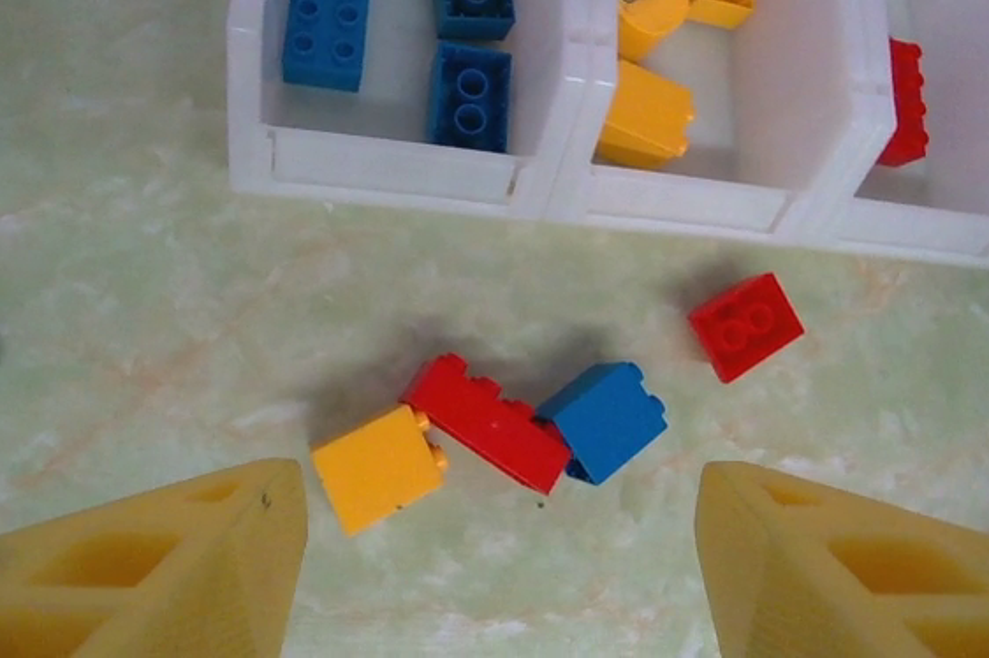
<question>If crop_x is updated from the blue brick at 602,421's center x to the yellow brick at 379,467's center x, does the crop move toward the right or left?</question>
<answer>left</answer>
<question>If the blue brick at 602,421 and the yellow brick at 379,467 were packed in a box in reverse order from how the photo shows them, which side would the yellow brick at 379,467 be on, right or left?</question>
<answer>right</answer>
